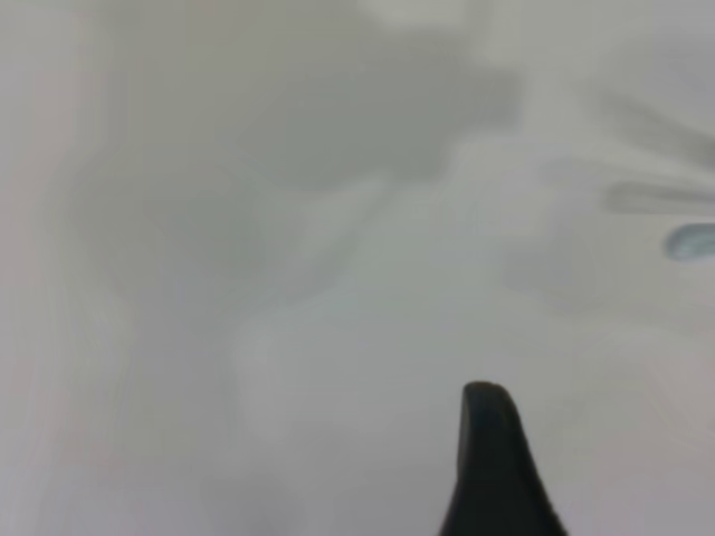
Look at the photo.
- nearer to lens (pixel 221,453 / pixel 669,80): pixel 669,80
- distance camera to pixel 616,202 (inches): 12.0
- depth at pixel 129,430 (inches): 12.9
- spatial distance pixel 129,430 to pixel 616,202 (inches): 9.8
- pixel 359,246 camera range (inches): 11.9
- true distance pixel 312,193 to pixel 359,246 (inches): 1.2
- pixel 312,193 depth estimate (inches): 11.5
